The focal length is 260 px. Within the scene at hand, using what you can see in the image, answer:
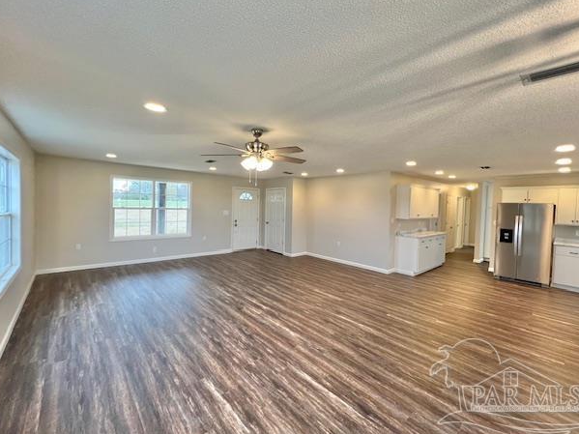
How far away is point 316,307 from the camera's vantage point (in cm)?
400

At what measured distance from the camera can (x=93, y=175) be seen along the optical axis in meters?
5.92

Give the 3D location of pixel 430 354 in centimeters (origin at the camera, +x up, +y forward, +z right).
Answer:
(-148, 280, 152)

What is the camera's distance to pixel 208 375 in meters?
2.41

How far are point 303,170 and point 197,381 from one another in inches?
195

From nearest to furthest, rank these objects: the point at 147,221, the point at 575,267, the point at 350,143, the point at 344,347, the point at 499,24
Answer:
the point at 499,24 < the point at 344,347 < the point at 350,143 < the point at 575,267 < the point at 147,221

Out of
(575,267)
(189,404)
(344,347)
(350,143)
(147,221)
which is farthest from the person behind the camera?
(147,221)

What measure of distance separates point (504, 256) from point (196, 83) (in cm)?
699

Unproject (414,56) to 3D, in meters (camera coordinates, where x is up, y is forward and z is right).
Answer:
(0.95, 1.49, 0.74)

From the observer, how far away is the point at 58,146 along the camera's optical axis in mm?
4428

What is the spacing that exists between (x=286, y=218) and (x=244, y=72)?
6.41m

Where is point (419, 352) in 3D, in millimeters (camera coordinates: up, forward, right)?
(-1476, 2833, 1428)

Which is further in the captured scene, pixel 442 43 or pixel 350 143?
pixel 350 143

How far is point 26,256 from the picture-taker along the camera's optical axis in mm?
4266

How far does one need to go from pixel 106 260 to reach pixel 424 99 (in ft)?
23.2

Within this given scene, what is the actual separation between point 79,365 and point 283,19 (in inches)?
132

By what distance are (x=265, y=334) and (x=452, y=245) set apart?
8.59 m

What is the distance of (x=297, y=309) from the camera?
3918 millimetres

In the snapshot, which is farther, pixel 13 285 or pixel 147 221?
pixel 147 221

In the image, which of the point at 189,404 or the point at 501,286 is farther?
the point at 501,286

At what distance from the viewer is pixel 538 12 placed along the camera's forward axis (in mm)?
1120

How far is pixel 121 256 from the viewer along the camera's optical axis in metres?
6.37

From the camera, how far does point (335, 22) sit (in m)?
1.24
